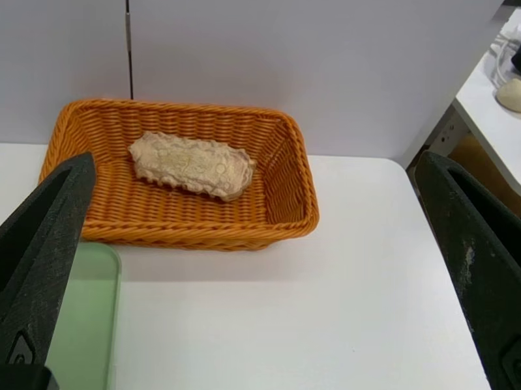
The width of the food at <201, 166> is 6.3 centimeters.
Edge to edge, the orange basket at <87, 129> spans 18.2 centimeters.
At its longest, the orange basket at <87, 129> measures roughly 29.8 centimeters.
